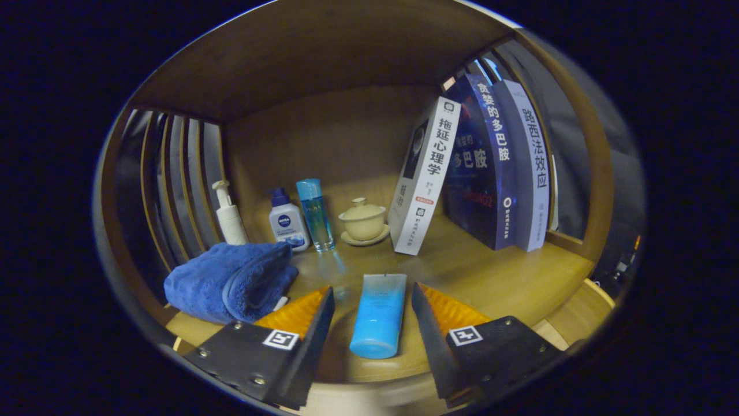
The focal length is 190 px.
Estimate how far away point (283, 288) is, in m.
0.184
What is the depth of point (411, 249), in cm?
24.3
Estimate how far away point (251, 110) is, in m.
0.299
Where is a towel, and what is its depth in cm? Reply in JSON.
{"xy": [231, 280], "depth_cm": 12.1}
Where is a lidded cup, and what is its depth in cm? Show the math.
Pixel: (362, 219)
Edge pixels: (345, 211), (383, 230)
Size in pixels = √((383 - 345)² + (230 - 211)²) = 42 px
Real size ≈ 6.9 cm
Depth = focal length × real size / size in pixels = 190 × 6.9 / 42 = 31.2 cm
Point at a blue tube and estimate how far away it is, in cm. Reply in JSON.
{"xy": [378, 315], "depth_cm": 11.3}
